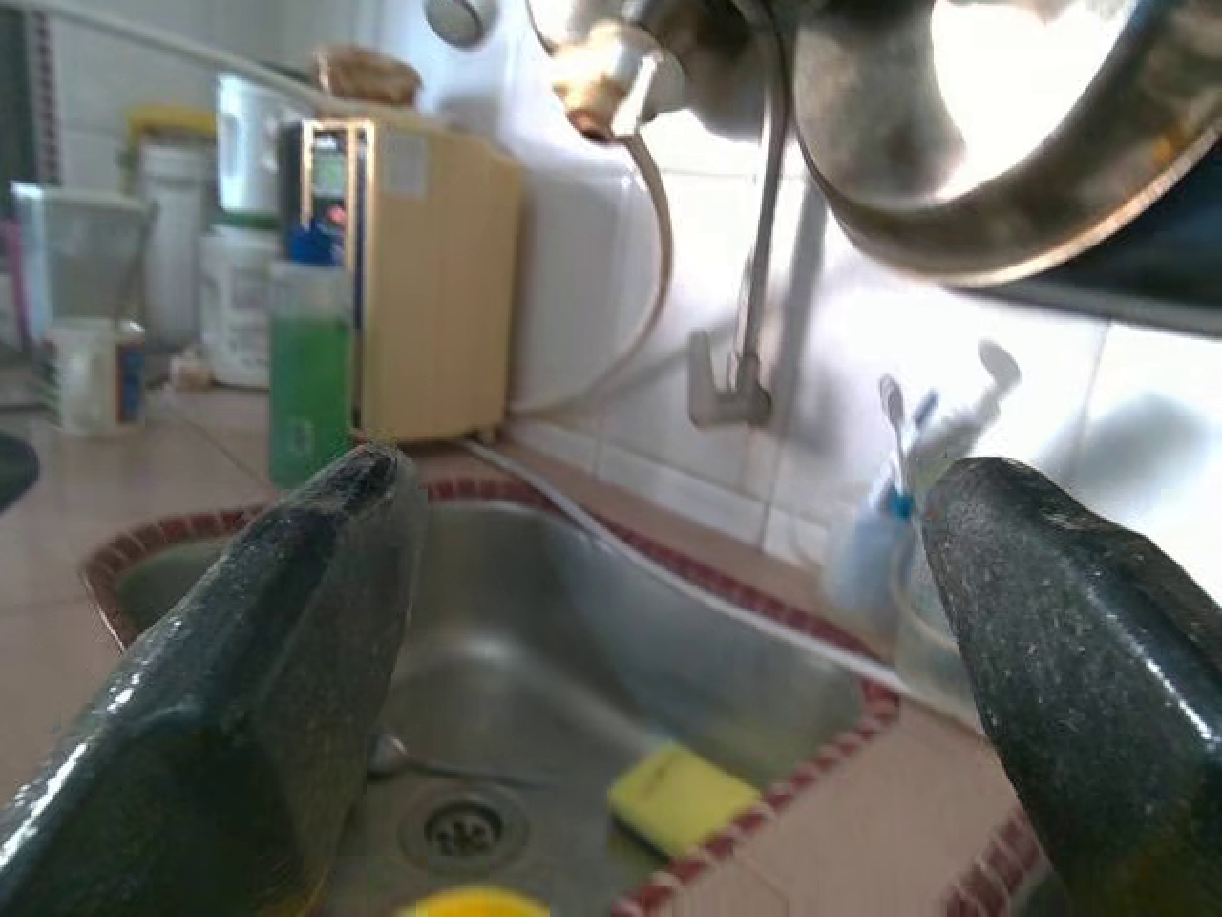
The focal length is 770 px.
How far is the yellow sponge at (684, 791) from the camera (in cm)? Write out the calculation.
Actual size ≈ 6.9 cm
Edges: (634, 830), (714, 769)
Size in the image = sqrt((714 - 634)^2 + (830 - 769)^2) = 101 px
Depth = focal length * actual size / size in the image = 770 * 6.9 / 101 = 52.6 cm
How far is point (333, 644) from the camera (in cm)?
6.9
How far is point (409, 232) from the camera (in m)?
0.656
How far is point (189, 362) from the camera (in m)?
0.865
